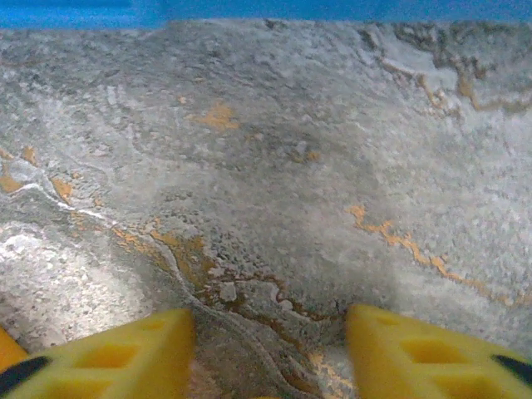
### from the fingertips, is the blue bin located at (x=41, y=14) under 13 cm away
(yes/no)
yes

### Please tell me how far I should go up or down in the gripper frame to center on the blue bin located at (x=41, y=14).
up by 8.0 cm

